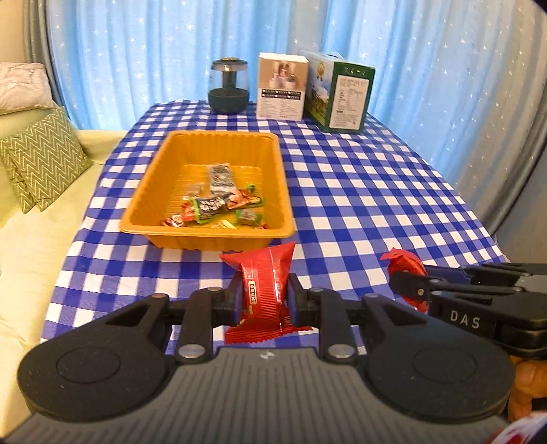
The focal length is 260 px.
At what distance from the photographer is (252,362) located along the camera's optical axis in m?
0.056

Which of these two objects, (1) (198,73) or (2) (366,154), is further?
(1) (198,73)

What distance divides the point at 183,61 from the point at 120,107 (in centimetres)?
43.9

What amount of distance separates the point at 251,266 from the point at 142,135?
58.3 centimetres

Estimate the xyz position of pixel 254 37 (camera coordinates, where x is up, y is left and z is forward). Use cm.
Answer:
(68.1, 4.8, 79.8)

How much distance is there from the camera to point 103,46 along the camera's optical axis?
0.815 metres

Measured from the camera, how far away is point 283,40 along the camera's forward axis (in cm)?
81.1

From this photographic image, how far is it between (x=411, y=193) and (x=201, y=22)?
92.2cm

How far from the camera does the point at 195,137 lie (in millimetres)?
463

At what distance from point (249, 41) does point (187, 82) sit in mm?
317

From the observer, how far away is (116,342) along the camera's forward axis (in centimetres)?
5.7

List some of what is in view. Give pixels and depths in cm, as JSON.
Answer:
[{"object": "white-and-tan printed carton", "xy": [281, 91], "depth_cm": 64.4}, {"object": "rectangular orange plastic tray", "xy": [154, 191], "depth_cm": 36.0}, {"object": "green printed carton", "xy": [338, 97], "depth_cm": 59.0}, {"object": "blue-and-white checked tablecloth", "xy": [359, 191], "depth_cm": 47.3}]

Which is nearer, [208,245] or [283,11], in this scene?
[208,245]

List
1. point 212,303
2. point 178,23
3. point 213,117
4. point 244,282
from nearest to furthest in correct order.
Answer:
point 212,303 → point 244,282 → point 213,117 → point 178,23

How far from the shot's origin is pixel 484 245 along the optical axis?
0.381 m

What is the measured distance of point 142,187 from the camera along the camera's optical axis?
12.99 inches

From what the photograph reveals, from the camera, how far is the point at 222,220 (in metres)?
0.374

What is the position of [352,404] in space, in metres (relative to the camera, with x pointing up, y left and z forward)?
(-0.040, -0.018, 0.041)
